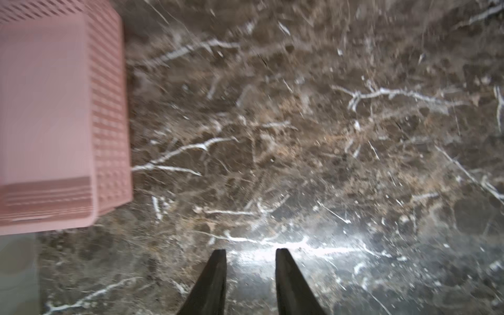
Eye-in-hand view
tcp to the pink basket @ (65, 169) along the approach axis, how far 8.0 in
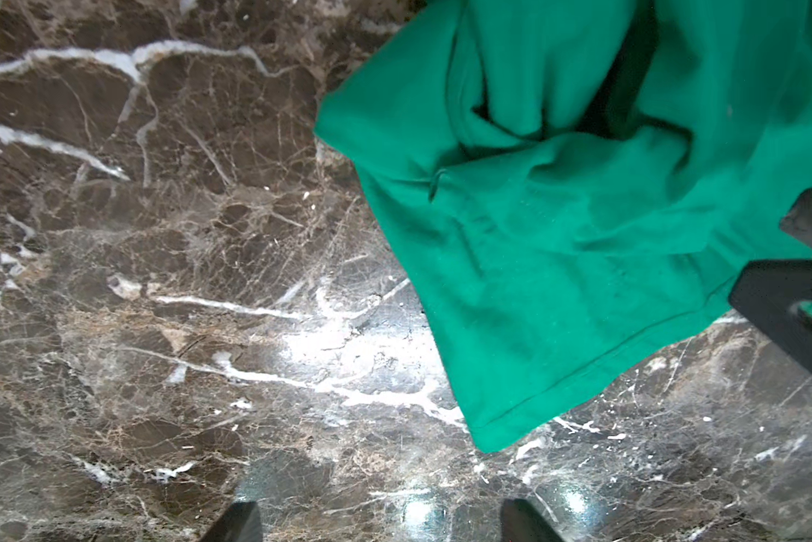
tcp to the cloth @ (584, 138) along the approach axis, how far 4.1 in
